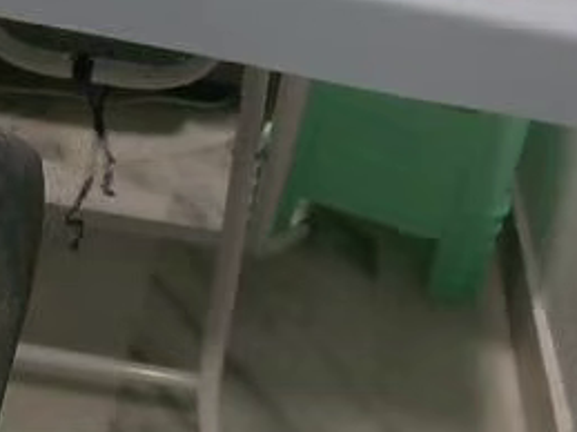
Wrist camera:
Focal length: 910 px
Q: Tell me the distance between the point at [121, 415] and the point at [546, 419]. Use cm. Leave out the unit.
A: 49.4
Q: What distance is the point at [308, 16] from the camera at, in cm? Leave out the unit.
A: 34.8
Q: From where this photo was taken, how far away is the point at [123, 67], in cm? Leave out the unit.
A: 90.6
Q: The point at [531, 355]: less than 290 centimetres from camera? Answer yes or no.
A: yes
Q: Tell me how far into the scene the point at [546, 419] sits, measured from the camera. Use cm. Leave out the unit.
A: 110.3
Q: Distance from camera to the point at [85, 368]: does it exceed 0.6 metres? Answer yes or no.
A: yes
